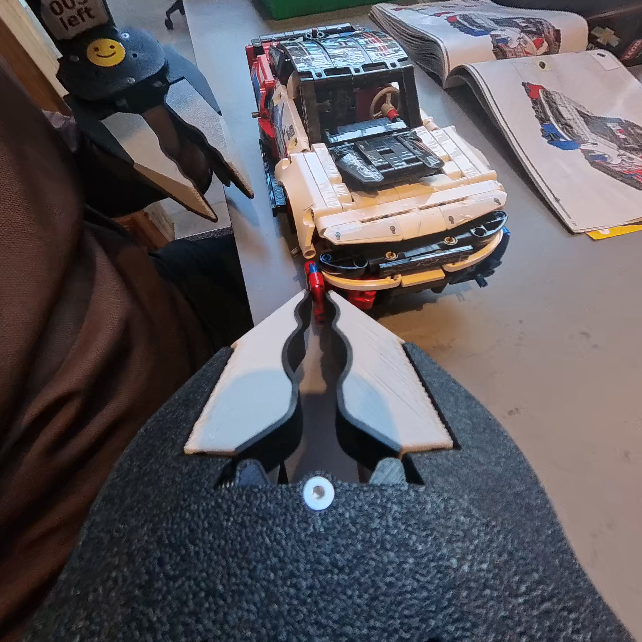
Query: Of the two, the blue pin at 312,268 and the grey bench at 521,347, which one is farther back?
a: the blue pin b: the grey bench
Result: b
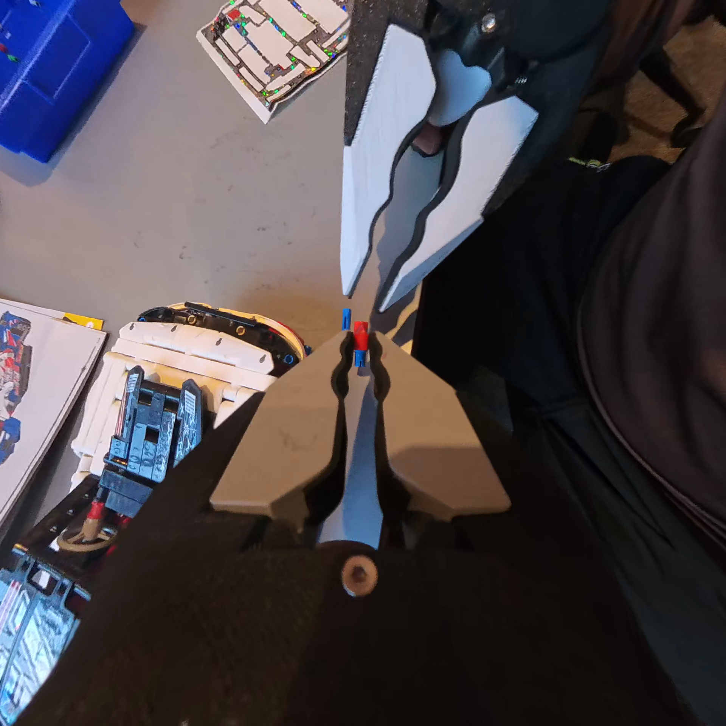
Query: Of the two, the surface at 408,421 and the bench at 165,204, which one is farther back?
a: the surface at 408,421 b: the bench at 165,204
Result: b
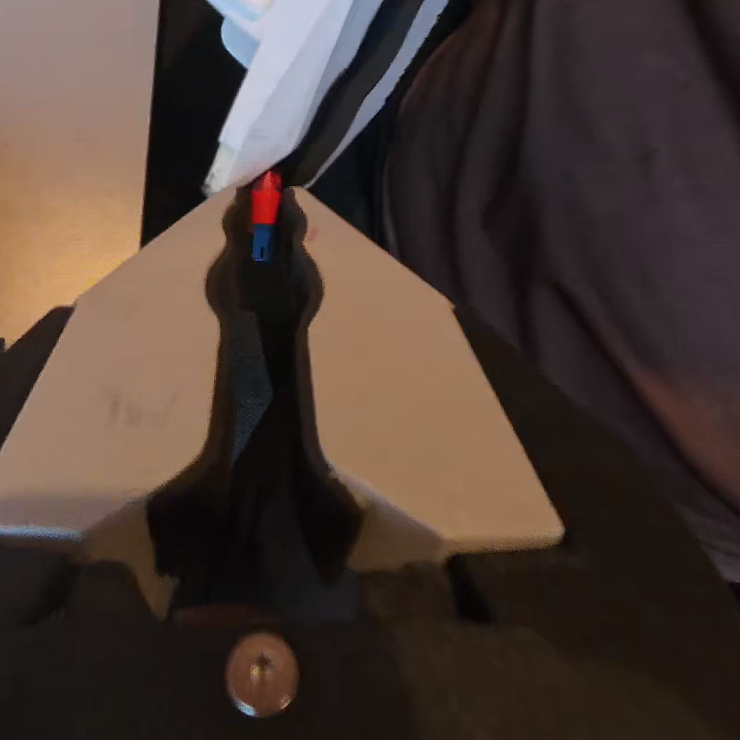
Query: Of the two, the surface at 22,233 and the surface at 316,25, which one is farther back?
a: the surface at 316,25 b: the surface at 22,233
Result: b
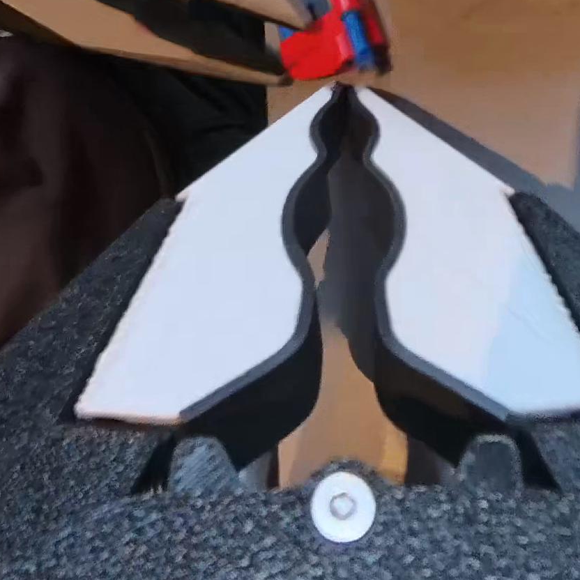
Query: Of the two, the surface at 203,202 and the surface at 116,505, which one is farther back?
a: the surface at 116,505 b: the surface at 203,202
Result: b
